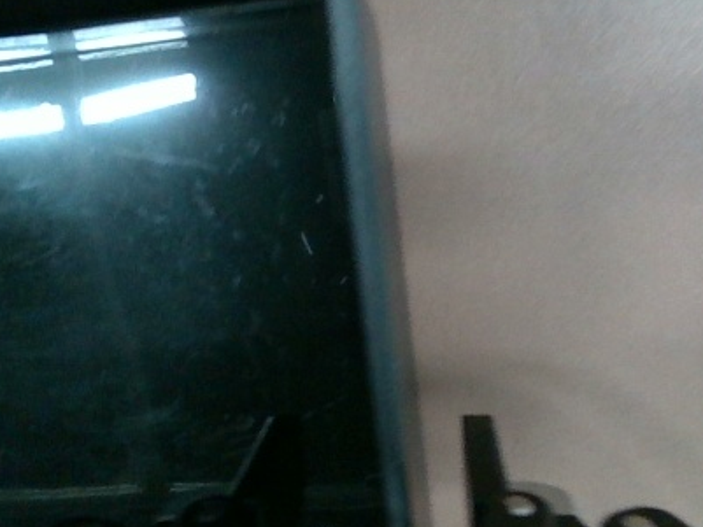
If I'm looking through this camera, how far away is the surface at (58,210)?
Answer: 21.0 centimetres
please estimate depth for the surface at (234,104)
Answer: 19.3 centimetres
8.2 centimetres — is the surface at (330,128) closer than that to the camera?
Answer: nope
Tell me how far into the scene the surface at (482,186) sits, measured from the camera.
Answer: 19.4 centimetres
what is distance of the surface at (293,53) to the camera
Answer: 18.7 centimetres
